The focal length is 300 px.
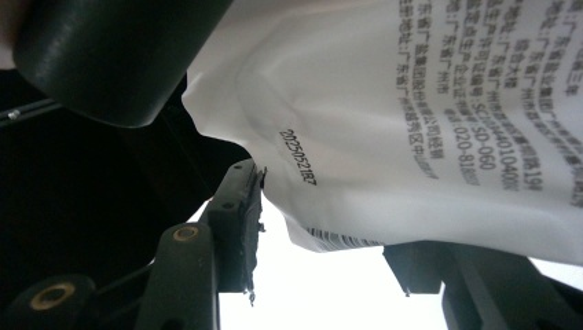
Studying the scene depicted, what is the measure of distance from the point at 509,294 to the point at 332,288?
0.224 metres

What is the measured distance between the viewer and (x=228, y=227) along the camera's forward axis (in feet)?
0.273

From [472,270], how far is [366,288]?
0.673 ft

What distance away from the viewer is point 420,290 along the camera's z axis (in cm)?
8.4

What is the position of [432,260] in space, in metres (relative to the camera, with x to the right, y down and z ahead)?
(0.039, 0.026, 0.080)

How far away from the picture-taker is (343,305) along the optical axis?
0.247 metres

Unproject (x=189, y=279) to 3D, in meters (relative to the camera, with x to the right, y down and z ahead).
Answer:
(-0.021, 0.024, 0.062)

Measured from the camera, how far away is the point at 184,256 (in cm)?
6.9

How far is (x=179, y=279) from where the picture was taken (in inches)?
2.46

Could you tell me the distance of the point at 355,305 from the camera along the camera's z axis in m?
0.243

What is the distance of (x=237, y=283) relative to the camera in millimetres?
86

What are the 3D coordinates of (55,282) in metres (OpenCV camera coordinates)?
(-0.050, 0.025, 0.063)

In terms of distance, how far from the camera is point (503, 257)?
67 millimetres

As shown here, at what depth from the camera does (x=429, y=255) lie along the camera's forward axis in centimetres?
8.0
